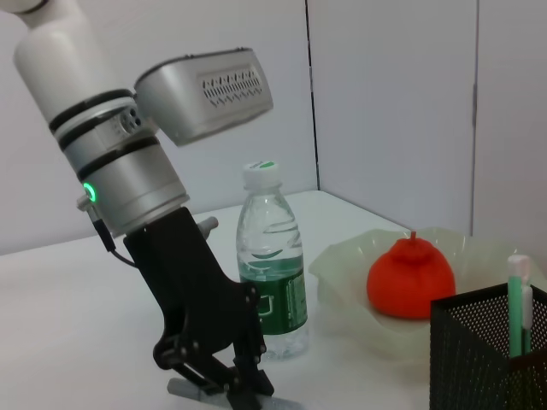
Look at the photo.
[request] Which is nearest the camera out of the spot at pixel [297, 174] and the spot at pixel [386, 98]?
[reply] the spot at pixel [386, 98]
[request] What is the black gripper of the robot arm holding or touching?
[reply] A grey, stick-like object
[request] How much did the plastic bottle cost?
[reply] Can't tell from the photo
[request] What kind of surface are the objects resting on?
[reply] They are resting on a plain white tabletop.
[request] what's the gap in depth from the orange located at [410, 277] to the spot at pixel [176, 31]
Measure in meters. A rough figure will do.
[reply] approx. 0.32 m
